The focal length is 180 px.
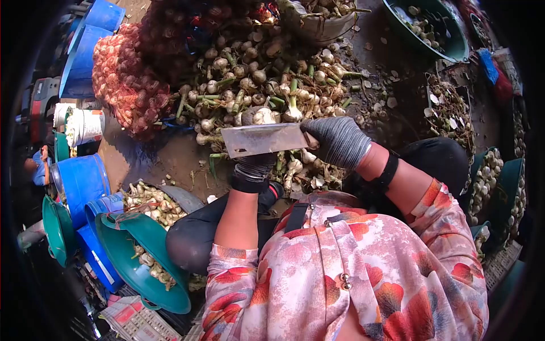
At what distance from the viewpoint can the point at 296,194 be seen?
0.69 m

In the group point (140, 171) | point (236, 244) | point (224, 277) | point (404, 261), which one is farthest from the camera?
point (140, 171)

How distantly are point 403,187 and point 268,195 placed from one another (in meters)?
0.45

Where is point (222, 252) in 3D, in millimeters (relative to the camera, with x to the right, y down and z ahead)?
(-94, 146, 291)

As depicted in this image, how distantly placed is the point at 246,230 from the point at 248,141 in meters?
0.17

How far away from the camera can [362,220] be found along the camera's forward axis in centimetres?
23.5

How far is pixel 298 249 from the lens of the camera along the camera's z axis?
0.22m

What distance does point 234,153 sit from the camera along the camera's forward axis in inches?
9.05

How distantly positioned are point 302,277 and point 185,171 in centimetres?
76.9

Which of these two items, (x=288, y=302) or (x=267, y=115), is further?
(x=267, y=115)

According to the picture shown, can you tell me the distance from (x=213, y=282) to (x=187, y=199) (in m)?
0.51

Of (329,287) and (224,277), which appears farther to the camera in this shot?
(224,277)

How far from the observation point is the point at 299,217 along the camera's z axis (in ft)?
1.06

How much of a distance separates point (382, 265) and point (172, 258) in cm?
43.0

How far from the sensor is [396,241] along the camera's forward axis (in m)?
0.18

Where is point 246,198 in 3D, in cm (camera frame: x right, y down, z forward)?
(-4.9, 4.5, 31.2)

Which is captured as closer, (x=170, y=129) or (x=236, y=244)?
(x=236, y=244)

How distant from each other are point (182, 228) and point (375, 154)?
44.0cm

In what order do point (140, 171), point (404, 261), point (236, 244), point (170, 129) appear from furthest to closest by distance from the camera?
point (140, 171), point (170, 129), point (236, 244), point (404, 261)

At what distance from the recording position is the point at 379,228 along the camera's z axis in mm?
209

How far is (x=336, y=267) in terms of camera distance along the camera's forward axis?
7.02 inches

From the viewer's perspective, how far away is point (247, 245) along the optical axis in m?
0.31

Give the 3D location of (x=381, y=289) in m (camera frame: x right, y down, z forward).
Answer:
(0.115, 0.124, 0.129)
